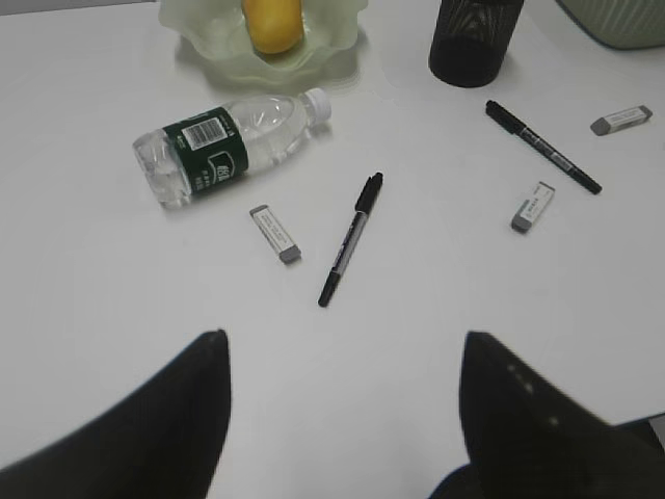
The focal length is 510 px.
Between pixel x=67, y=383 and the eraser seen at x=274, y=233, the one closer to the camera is pixel x=67, y=383.
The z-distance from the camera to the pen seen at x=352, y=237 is 418 millimetres.
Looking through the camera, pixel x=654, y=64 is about 575 millimetres away.
